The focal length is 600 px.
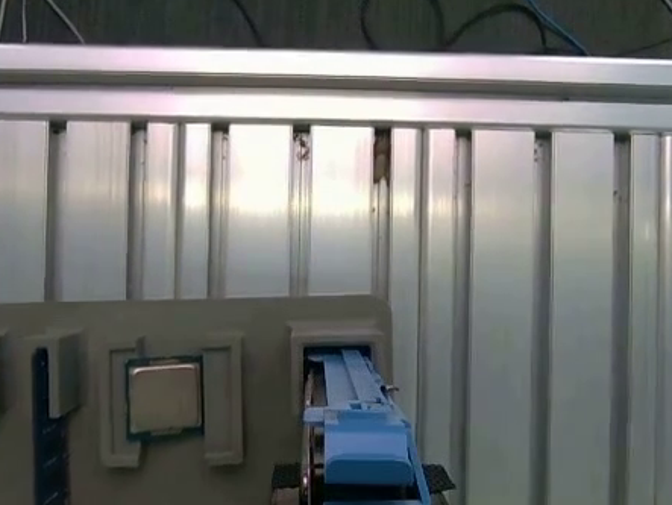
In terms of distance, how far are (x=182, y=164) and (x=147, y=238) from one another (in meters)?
0.040

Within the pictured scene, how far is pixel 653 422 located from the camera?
30.1cm

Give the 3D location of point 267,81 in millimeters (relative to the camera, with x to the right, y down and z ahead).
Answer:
(-34, -85, 299)

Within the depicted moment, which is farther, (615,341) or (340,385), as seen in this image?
(615,341)

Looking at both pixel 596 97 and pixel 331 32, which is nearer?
pixel 596 97

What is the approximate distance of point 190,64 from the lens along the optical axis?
29.4 cm

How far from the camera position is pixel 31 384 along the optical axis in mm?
252

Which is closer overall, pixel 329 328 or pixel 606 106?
pixel 329 328

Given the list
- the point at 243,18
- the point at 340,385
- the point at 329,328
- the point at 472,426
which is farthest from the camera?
the point at 243,18

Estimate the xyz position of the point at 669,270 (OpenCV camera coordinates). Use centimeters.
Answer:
(16.7, 0.9, 30.4)

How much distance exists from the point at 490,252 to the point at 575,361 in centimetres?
6.9

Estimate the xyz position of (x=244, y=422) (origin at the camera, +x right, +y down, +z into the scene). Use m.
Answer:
(-0.043, 0.080, 0.281)

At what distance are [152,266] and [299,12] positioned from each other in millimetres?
965

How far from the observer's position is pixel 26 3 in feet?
3.681

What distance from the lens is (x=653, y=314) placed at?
0.303 metres

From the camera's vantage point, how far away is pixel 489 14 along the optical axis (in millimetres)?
1159

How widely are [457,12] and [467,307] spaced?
39.24 inches

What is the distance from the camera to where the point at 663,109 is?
0.304m

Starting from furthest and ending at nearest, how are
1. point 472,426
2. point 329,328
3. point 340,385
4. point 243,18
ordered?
point 243,18
point 472,426
point 329,328
point 340,385

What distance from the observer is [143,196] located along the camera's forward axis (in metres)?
0.296

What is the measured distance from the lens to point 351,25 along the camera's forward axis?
1.144 metres

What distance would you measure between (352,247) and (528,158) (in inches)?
3.87

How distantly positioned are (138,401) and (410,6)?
1056 millimetres
